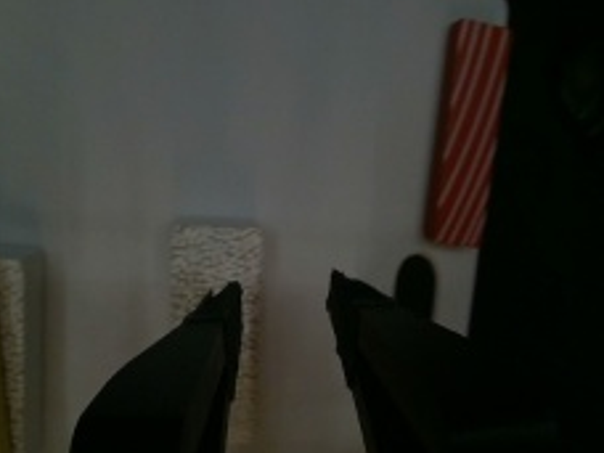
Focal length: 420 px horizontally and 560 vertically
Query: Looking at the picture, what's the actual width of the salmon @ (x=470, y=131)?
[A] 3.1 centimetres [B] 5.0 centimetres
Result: A
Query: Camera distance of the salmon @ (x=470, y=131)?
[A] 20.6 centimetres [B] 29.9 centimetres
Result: A
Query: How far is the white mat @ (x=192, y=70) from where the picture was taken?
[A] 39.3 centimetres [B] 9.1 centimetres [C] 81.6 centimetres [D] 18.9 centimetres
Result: D
